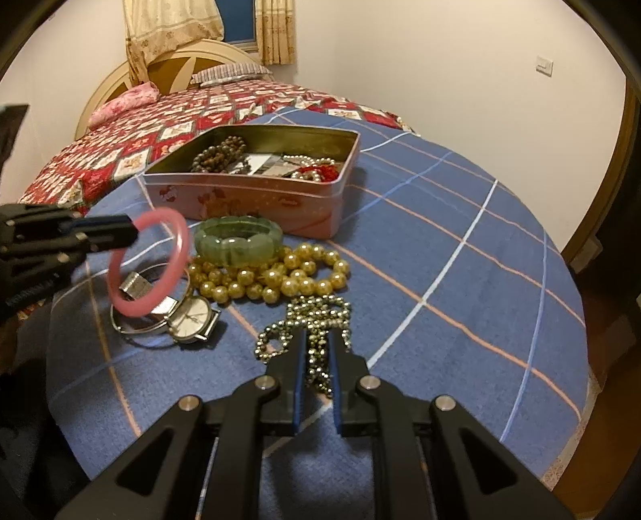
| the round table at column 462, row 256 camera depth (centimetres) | 18.7 |
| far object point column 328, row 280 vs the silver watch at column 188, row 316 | point column 328, row 280 |
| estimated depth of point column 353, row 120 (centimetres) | 40.7 |
